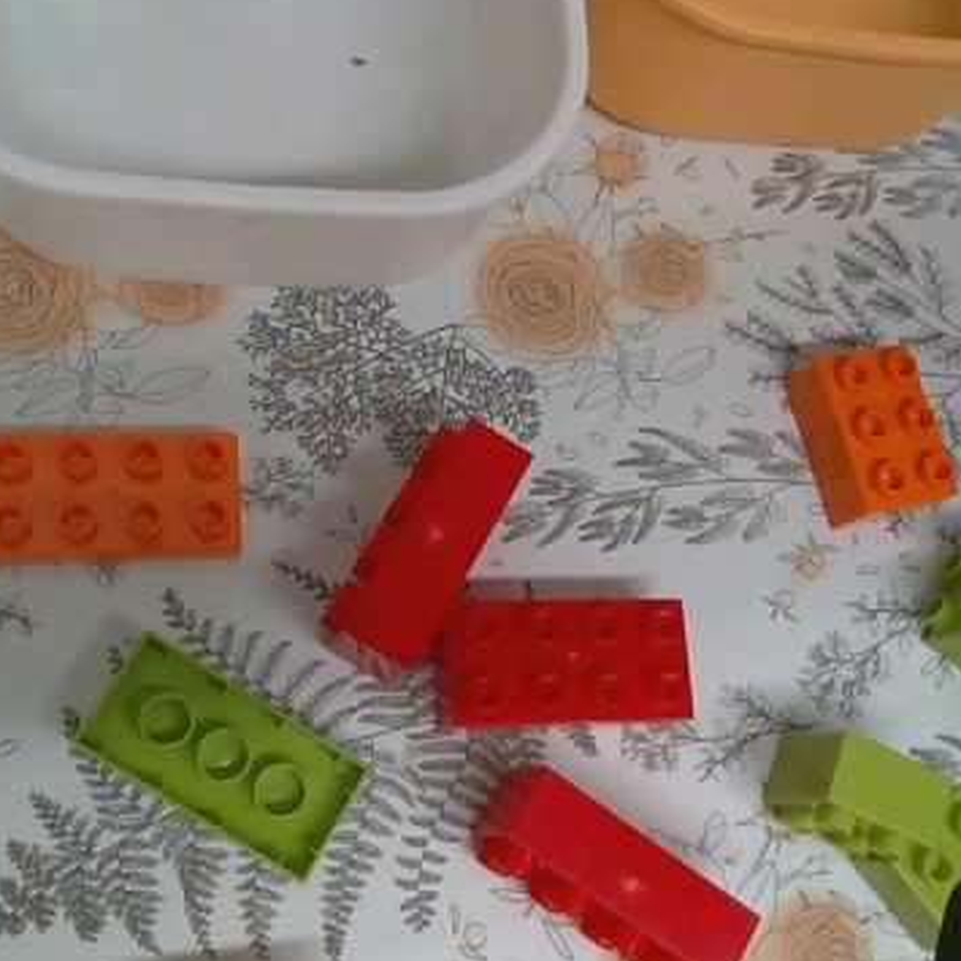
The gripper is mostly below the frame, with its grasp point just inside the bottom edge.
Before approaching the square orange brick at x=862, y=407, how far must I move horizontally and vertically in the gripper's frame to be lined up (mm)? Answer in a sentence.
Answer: It's 127 millimetres to the right and 24 millimetres down in the gripper's frame.
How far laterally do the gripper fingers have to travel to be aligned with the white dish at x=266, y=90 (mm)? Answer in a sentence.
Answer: The TCP must translate sideways to align with the white dish at x=266, y=90, by 44 millimetres to the left.
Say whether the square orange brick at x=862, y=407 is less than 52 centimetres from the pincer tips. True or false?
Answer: True.
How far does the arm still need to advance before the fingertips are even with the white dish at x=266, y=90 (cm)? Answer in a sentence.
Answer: Ignoring sideways offset, the white dish at x=266, y=90 is ahead of the fingertips along the gripper's axis by 26.2 centimetres.
